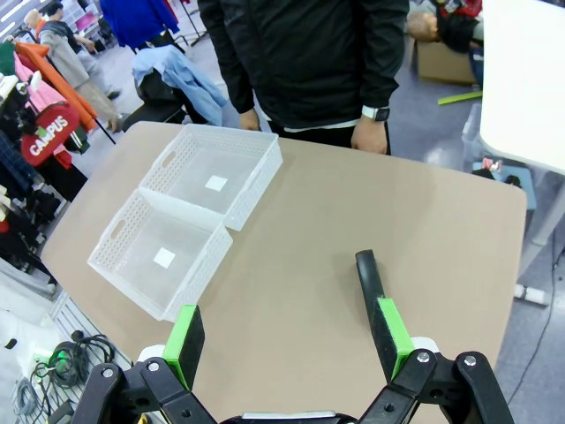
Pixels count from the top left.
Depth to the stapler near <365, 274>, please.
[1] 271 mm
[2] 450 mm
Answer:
[2]
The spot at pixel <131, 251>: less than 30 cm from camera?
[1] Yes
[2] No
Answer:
[2]
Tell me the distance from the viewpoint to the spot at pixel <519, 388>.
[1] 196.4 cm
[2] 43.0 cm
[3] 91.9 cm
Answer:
[3]
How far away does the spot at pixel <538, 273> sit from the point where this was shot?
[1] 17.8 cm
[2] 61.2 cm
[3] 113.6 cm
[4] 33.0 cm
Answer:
[3]
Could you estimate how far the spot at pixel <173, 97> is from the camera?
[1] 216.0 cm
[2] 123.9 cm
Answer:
[1]
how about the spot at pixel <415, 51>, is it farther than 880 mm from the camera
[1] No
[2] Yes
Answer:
[2]
